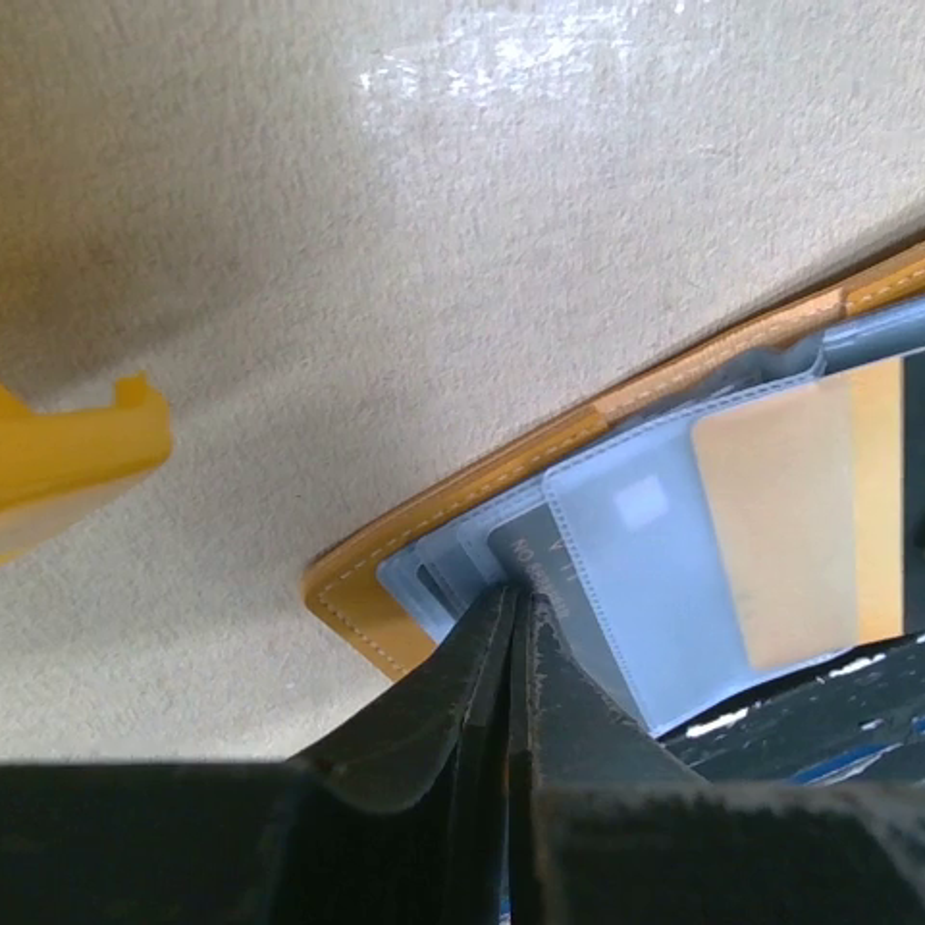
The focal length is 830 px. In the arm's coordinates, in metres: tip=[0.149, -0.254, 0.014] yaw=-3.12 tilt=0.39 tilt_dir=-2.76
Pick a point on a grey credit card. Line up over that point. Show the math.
Grey credit card: pixel (527, 544)
Spot straight below the gripper: (500, 573)
Offset right in the picture: about 0.003 m
Offset up in the picture: about 0.012 m
Picture right, in the arm's axes = (cos(yaw), sin(yaw)) = (cos(-3.12), sin(-3.12)) = (-1.000, -0.022)
Picture up, in the arm's axes = (-sin(yaw), cos(yaw)) = (0.022, -1.000)
Move = offset right * picture right + offset up * picture up = 0.003 * (-1.000, -0.022) + 0.012 * (0.022, -1.000) = (-0.003, -0.012) m
Goal = tip + move = (0.149, -0.254) + (-0.003, -0.012) = (0.146, -0.266) m
Length of the move = sqrt((-0.003)^2 + (-0.012)^2) = 0.012 m
Already lined up (within 0.02 m)? 0.012 < 0.02, so yes
